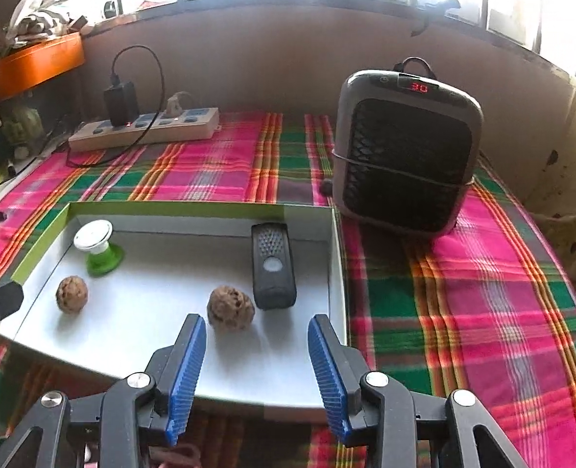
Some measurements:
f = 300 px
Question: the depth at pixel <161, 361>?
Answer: Its depth is about 8.3 cm.

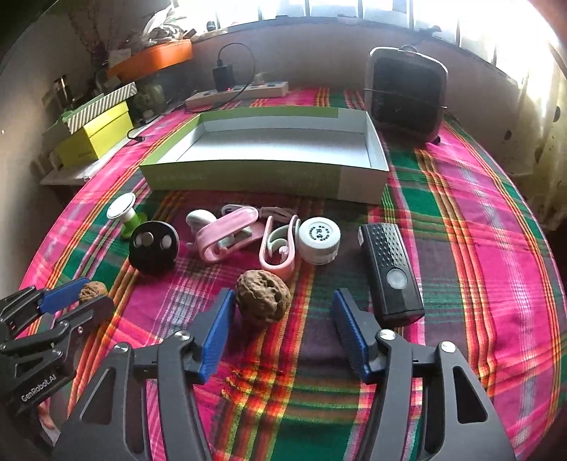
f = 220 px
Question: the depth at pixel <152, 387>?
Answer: Its depth is about 9.2 cm.

